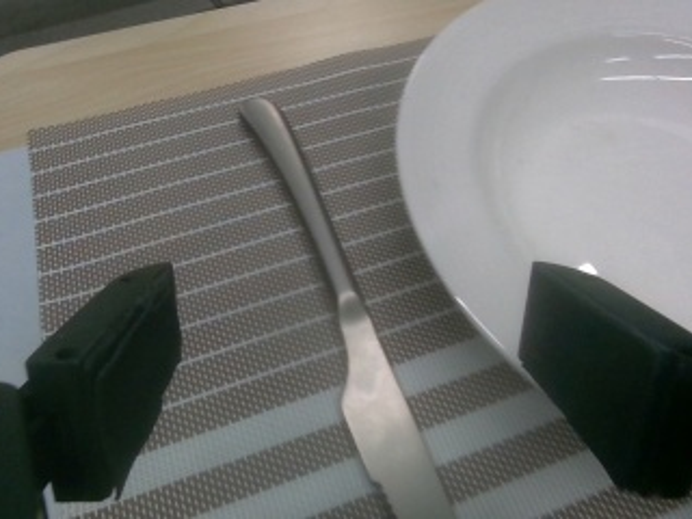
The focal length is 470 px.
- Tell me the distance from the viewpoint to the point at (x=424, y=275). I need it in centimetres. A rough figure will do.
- The camera is 18 cm from the point at (x=424, y=275).
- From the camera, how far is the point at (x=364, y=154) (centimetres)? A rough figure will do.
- About 21 cm.
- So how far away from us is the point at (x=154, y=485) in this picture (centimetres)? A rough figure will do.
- That's 14 cm.
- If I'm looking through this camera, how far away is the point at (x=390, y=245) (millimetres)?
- 185 mm or so.
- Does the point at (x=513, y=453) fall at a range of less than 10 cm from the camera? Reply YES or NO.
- NO
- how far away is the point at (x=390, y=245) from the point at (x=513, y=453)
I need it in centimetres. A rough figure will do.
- I'd say 8 cm.
